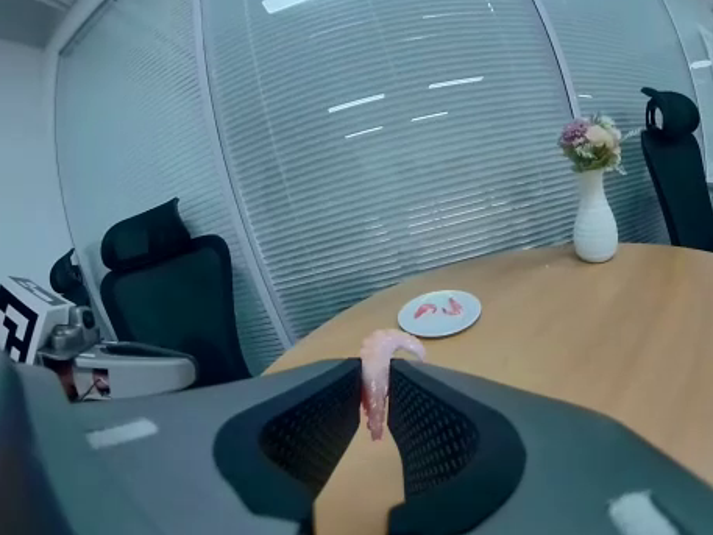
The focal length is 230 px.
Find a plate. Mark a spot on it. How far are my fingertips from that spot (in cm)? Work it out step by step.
Where the fingertips would meet: at (360, 356), depth ~ 10.7 cm
Plate: at (440, 311), depth ~ 41.6 cm
Ahead = object depth - fingertip depth = 41.6 - 10.7 = 30.9 cm
Right of the fingertips ~ 12.8 cm
Down from the fingertips ~ 6.8 cm
Total distance = sqrt(ahead**2 + right**2 + down**2) = sqrt(30.9**2 + 12.8**2 + 6.8**2) = 34.1 cm
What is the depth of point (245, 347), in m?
0.74
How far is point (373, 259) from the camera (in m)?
0.68
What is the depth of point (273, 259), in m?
0.69
